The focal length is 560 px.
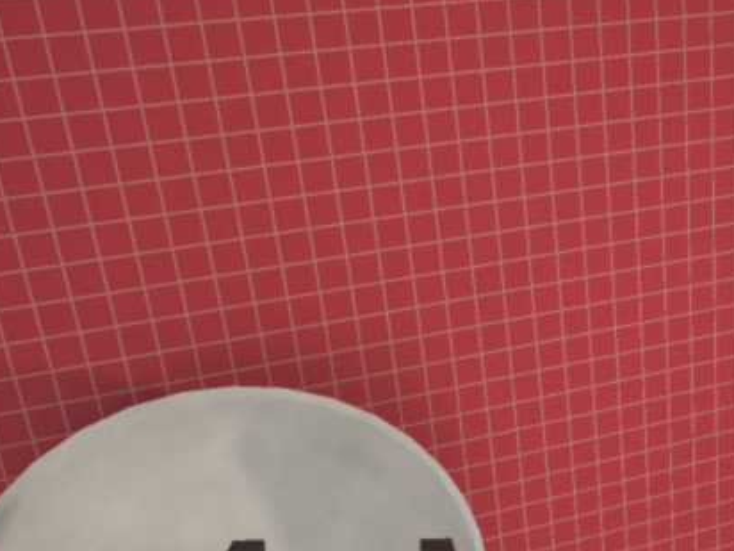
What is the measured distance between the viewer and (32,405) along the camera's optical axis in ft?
0.692

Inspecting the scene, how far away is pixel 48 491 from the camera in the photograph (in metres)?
0.186

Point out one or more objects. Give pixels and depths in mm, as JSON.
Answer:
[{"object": "bowl", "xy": [205, 485], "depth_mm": 220}]

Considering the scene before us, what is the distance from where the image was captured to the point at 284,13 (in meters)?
0.203

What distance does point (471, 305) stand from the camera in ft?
0.749

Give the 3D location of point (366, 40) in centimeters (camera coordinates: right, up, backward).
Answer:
(0.0, 8.6, -20.8)

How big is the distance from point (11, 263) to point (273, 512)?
13.4cm

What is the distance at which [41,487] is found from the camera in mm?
182

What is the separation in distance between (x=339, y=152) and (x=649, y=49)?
5.25 inches

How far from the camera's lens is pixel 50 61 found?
0.642 ft

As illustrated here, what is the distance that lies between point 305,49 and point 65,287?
0.398 ft

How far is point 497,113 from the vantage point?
0.218 meters

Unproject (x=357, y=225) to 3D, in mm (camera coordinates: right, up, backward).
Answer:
(-3, 19, -217)

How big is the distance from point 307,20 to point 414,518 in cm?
19.2

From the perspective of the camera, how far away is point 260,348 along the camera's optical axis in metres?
0.219
